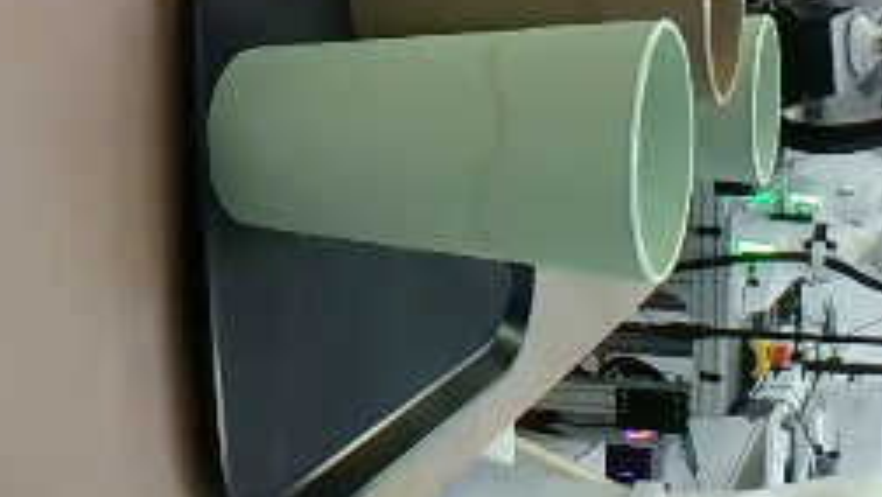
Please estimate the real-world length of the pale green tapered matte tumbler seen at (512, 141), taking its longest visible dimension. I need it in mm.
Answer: 162 millimetres.
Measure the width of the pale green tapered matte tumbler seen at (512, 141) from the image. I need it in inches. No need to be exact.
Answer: 3 inches.
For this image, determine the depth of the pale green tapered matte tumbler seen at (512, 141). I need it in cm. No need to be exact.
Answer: 37 centimetres.
